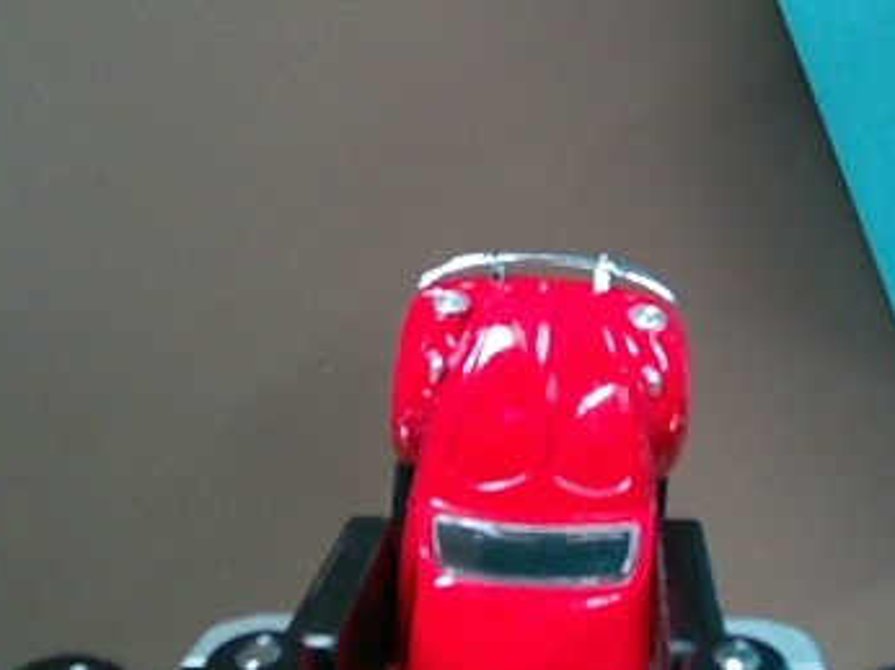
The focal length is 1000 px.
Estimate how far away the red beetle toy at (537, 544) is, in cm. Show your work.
True size: about 3.5 cm
Endpoints: (402, 536), (652, 551)
Size in the image = sqrt((652 - 402)^2 + (551 - 536)^2) = 250 px
Distance = focal length * true size / size in the image = 1000 * 3.5 / 250 = 14.0 cm
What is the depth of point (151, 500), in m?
0.263
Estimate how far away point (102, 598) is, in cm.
26.6
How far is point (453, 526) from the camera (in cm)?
13.7
